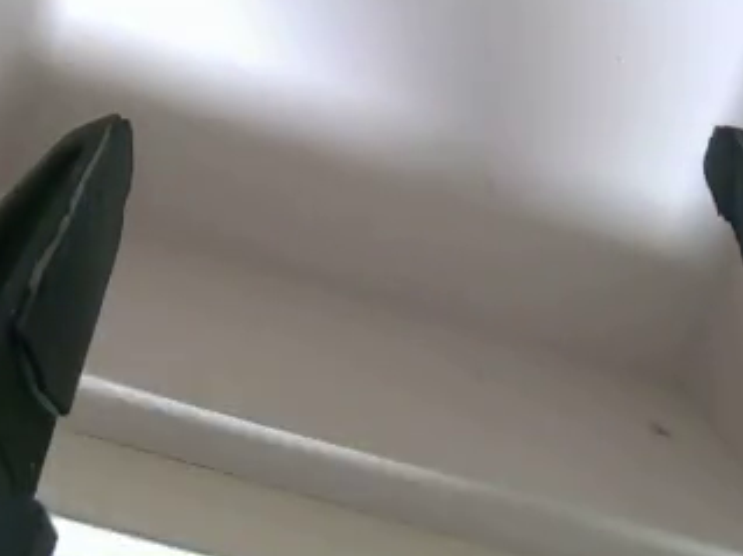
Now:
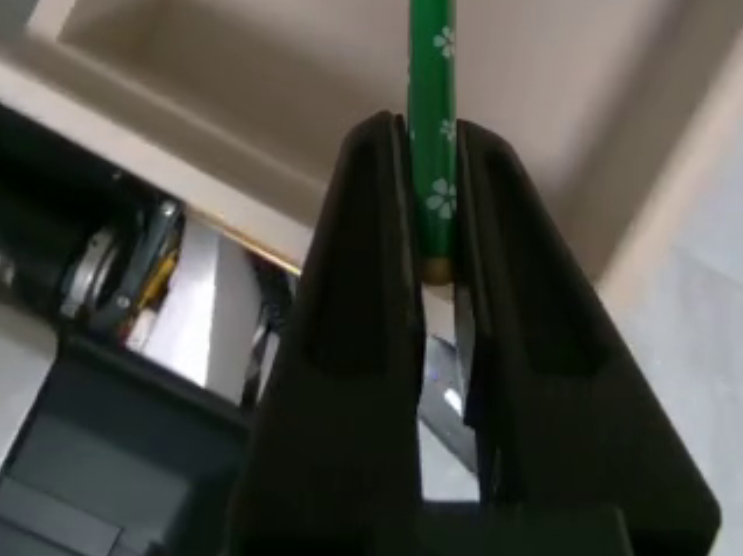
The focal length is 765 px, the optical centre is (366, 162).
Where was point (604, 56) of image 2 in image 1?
[723, 40]
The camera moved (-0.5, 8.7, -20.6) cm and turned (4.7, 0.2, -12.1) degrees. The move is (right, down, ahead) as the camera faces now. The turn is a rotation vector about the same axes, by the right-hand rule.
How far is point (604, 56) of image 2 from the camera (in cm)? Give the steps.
In image 1: (723, 40)
Lens distortion: small
Without the rotation = (723, 40) rotated by (-4.7, -0.2, 12.1) degrees = (729, 180)
Disparity in x = 729 - 604 = 125 px
Pixels from centre = 729 - 366 = 363 px
Depth = (focal length * move right - pixels from centre * move ahead) / disparity = (765 * (-0.5) - 363 * (-20.6)) / 125 = (-382.5 - (-7477.8)) / 125 = 7095.3 / 125 = 56.8 cm
